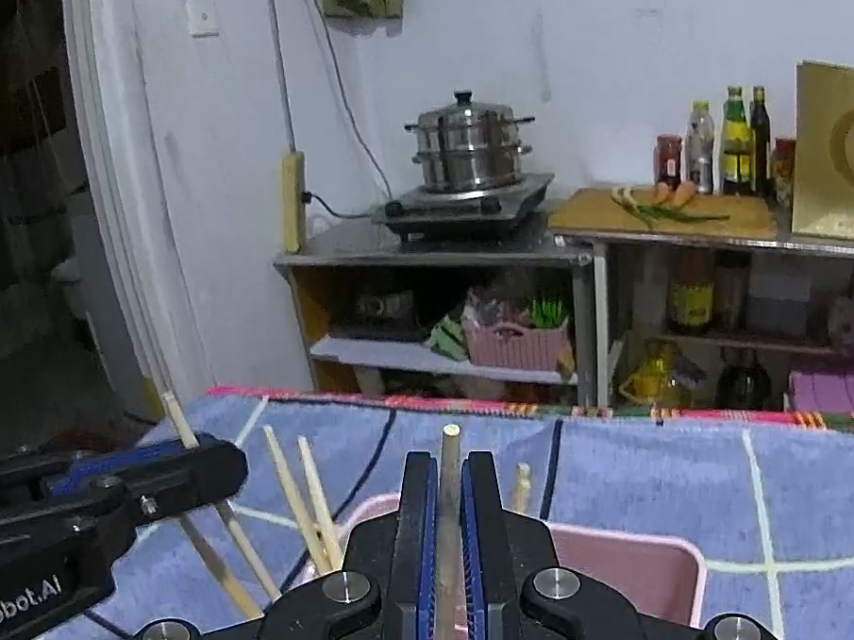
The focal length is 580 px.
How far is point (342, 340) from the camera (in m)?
1.478
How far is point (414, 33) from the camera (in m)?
1.498
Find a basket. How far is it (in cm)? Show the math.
Pixel: (506, 345)
Edge pixels: (467, 347), (568, 346)
Size in pixels = √((568 - 467)² + (347 - 346)²) = 101 px
Actual size ≈ 22.1 cm
Depth = focal length · actual size / size in pixels = 580 · 22.1 / 101 = 126.9 cm
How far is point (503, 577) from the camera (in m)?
0.082
